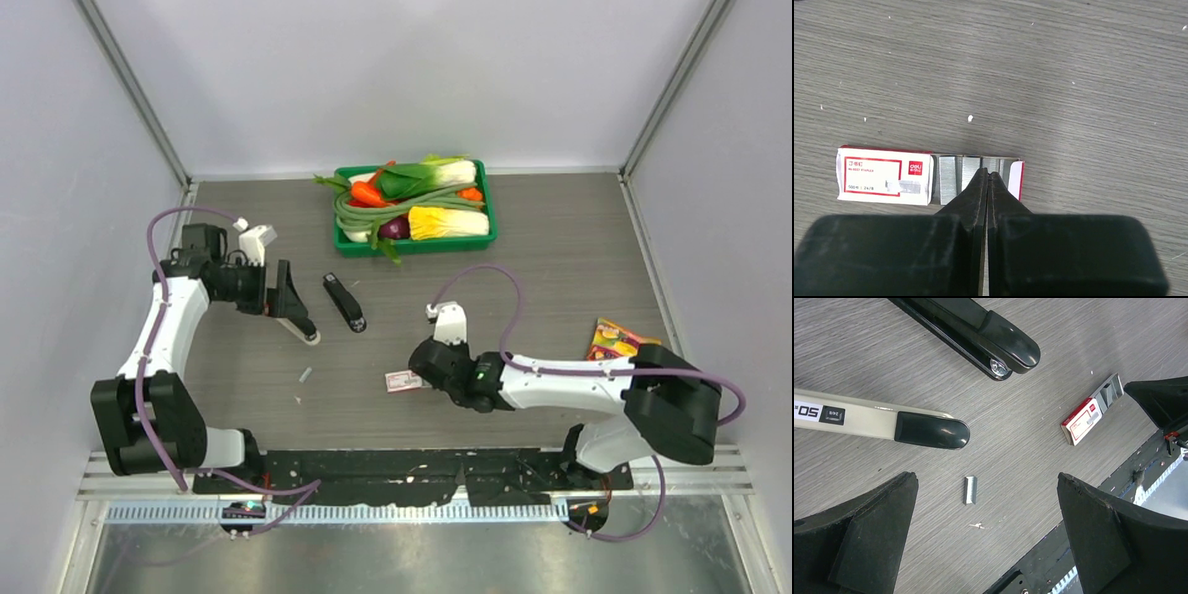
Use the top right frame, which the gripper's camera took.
approach-axis distance from fingertips to the red-and-white staple box @ (887, 175) - 1.3 cm
the red-and-white staple box @ (887, 175) side relative to gripper (left/right) - left
